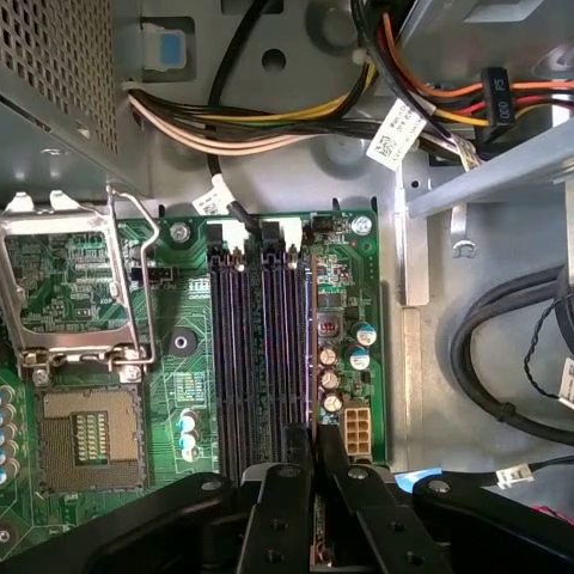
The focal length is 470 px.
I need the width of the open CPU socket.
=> 4.1 centimetres
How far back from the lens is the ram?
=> 17.9 centimetres
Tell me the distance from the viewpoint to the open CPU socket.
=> 18.6 centimetres
